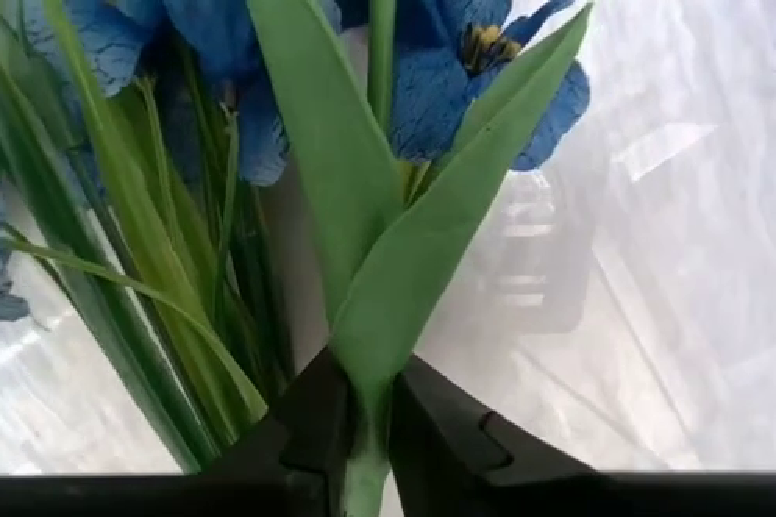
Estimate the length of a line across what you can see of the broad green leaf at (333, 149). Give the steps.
Actual span ~ 1.4 cm
Edge pixels: (297, 159), (383, 136)
Span in pixels = sqrt((383 - 297)**2 + (159 - 136)**2) = 89 px
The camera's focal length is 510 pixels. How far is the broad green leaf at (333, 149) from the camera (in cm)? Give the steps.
Depth = focal length * actual span / span in pixels = 510 * 1.4 / 89 = 8.0 cm
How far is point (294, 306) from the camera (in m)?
0.111
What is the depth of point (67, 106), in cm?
8.8
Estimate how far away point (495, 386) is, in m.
0.119
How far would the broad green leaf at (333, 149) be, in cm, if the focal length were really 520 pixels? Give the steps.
Depth = focal length * actual span / span in pixels = 520 * 1.4 / 89 = 8.2 cm
